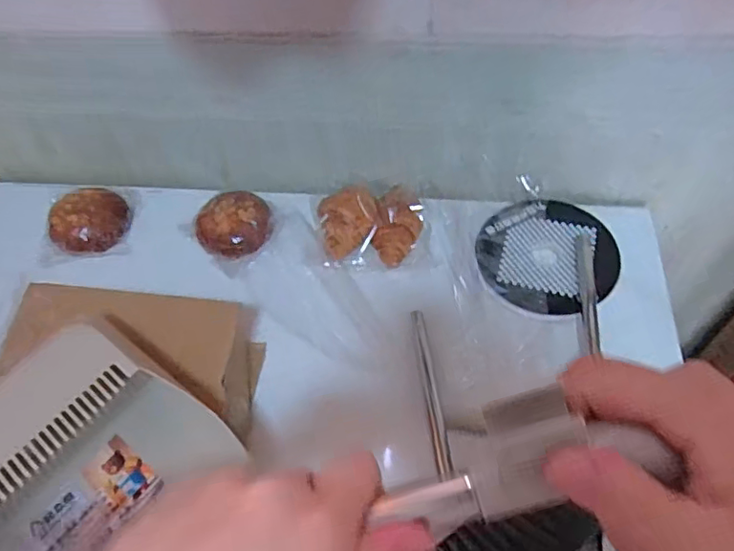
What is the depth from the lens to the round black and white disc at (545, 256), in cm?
73.3
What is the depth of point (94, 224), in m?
0.78
